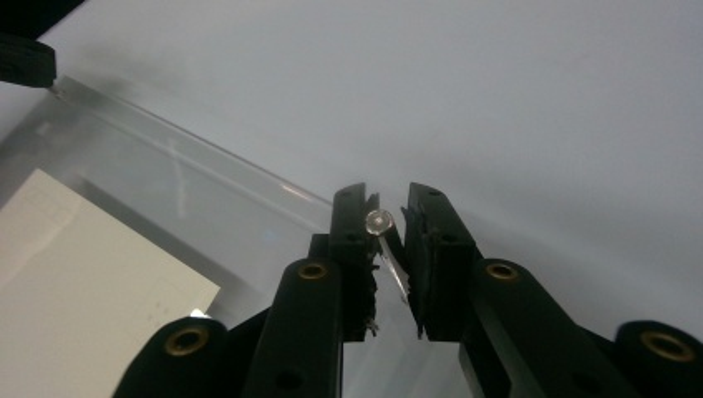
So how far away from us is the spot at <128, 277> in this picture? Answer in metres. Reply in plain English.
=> In camera coordinates, the spot at <128, 277> has a depth of 0.193 metres.
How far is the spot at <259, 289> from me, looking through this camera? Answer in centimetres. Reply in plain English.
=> From where the picture was taken, the spot at <259, 289> is about 16.8 centimetres away.
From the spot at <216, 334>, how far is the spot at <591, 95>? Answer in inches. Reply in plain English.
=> Going straight from the spot at <216, 334> to the spot at <591, 95> covers 7.4 inches.
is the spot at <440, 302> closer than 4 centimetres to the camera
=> Nope
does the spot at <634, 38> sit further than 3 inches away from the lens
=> Yep
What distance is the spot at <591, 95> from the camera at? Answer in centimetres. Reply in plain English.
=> From where the picture was taken, the spot at <591, 95> is about 16.9 centimetres away.
